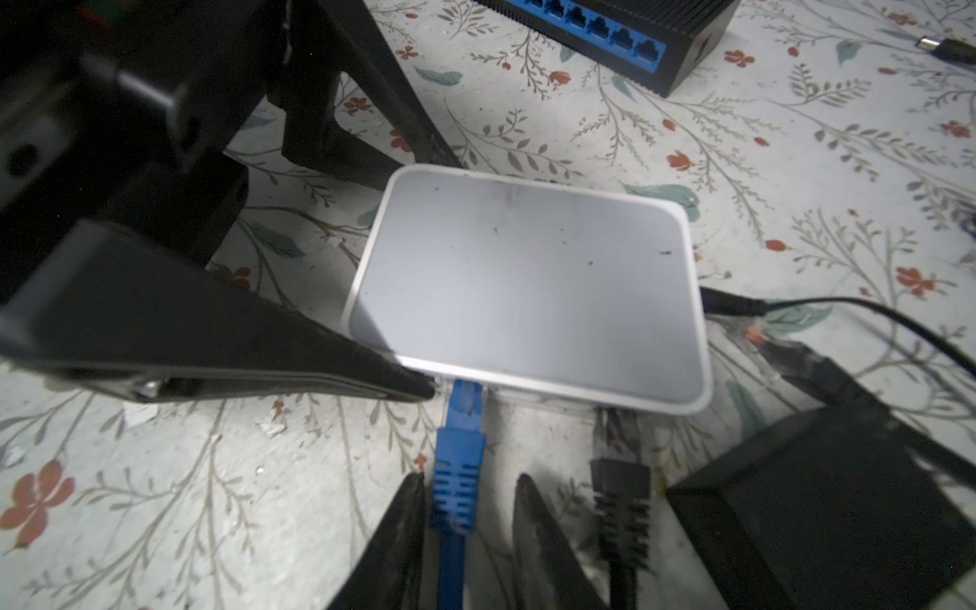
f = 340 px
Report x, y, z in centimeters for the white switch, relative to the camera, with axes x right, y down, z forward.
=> (1.7, -0.3, 10.3)
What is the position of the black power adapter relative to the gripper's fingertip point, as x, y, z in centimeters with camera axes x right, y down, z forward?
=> (8.2, -0.3, -1.6)
